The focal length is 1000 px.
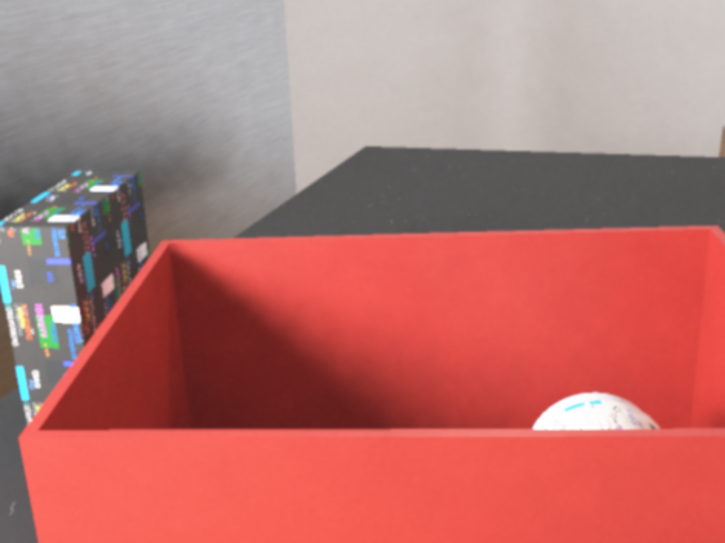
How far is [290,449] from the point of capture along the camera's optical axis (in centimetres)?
46.1

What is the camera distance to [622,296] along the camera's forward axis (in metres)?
0.74

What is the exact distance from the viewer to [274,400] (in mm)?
782

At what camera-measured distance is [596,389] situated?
766mm

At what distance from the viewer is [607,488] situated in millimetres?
460

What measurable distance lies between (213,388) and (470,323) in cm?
20.6

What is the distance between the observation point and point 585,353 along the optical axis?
2.480ft

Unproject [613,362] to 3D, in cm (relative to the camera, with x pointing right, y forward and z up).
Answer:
(18.6, 75.8, -6.8)

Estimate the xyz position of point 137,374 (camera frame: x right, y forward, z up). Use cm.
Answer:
(-14.7, 64.7, -6.8)

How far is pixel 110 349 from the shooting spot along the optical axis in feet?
1.93

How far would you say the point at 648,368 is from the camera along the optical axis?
75.8 cm

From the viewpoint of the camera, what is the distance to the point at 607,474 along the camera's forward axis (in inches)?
18.01

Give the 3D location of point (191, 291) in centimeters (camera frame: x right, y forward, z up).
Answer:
(-13.0, 75.3, -1.5)
